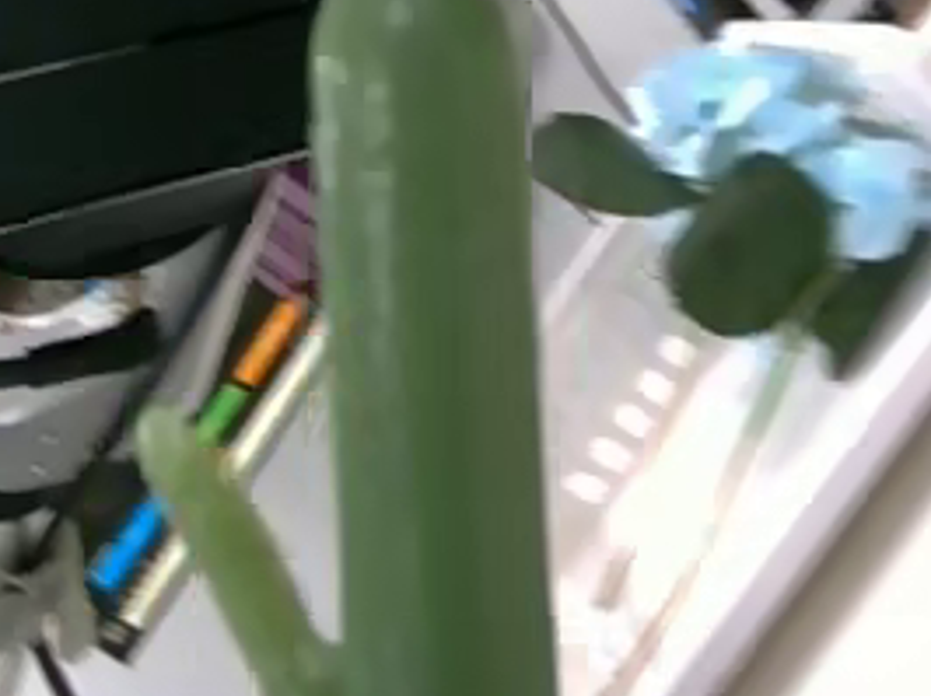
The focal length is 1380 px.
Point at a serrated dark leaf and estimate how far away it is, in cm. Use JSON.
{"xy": [757, 243], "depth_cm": 65.3}
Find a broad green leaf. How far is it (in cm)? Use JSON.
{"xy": [589, 162], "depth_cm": 67.2}
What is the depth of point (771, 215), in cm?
65.1
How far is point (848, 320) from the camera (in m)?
0.670
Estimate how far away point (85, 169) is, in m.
0.182
